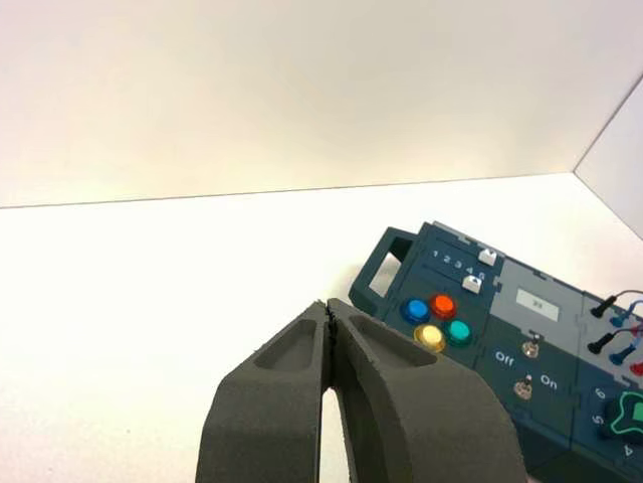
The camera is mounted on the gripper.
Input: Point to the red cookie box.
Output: The camera can't see the red cookie box from here.
Input: Quick one: depth of the spot at pixel (120,441) (millimeters)? No need to be exact.
Output: Estimated at 403 mm.
Input: At which pixel can you see the box, and how far away, in millimeters?
Output: (568,323), 504 mm
